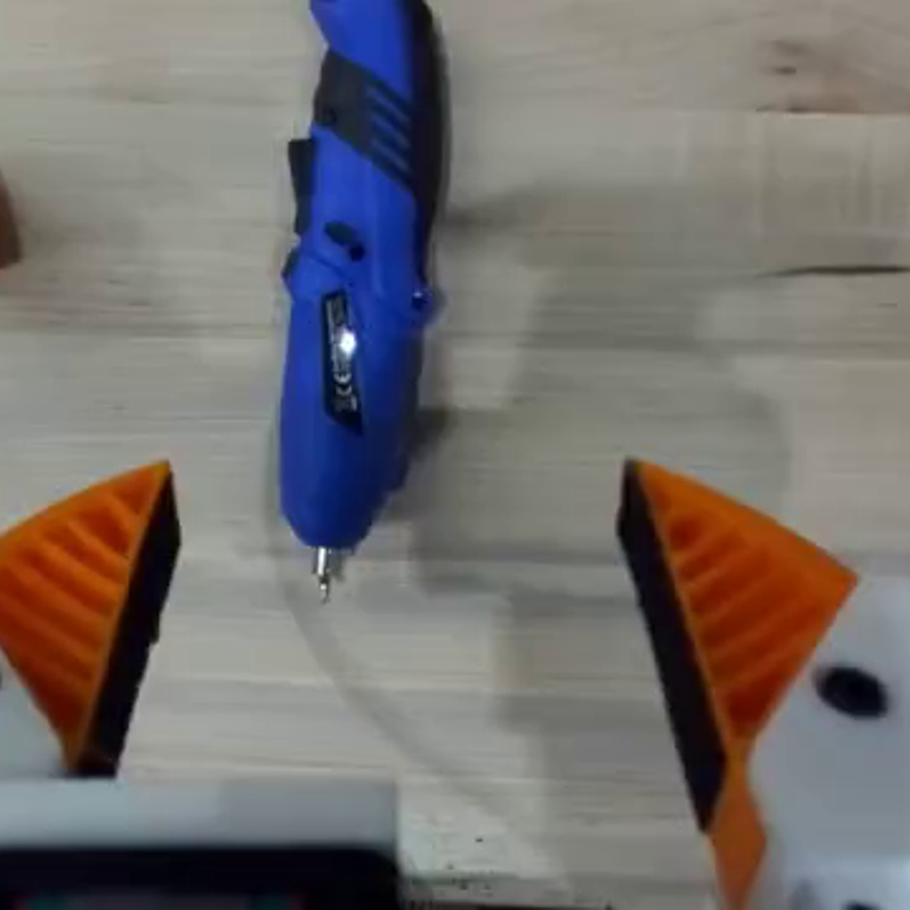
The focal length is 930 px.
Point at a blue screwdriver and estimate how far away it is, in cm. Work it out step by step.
Position in the image: (357, 279)
Edges: (285, 293), (434, 299)
Apparent size = √((434 - 285)² + (299 - 293)²) = 149 px
Physical size ≈ 5.4 cm
Distance = focal length × physical size / apparent size = 930 × 5.4 / 149 = 33.7 cm
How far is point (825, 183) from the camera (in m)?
0.35
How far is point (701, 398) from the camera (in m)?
0.37
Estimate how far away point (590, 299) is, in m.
0.36
